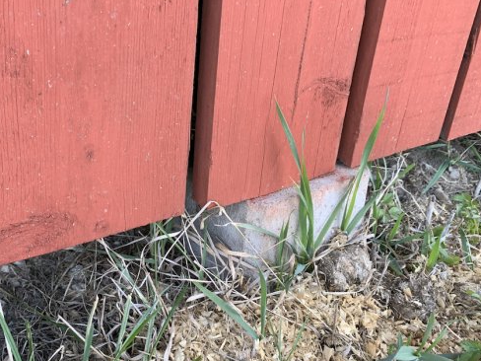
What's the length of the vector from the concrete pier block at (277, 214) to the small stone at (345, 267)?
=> approx. 72 mm
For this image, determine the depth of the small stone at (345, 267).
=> approx. 791 mm
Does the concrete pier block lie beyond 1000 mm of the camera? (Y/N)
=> N
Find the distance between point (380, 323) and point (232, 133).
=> approx. 195 mm
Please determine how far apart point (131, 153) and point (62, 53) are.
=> approx. 97 mm
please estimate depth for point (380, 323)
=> approx. 763 mm
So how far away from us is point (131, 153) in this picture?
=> approx. 695 mm
